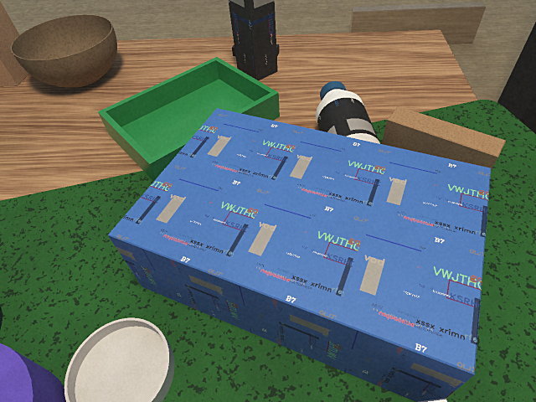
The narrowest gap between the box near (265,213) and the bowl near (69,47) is 242mm.
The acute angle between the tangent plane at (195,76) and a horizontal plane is 90°.
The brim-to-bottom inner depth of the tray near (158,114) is 27mm.
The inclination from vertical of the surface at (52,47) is 27°.
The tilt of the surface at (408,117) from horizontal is 0°.
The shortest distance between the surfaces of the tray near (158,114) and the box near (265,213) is 26mm.
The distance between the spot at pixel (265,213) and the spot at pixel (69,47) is 486mm.
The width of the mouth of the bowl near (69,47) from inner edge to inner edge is 128mm.
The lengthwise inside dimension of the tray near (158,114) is 154mm.
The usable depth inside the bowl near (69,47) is 54mm.
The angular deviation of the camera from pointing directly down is 41°.
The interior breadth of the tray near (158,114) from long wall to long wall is 108mm.
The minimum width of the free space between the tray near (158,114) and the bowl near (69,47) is 94mm.
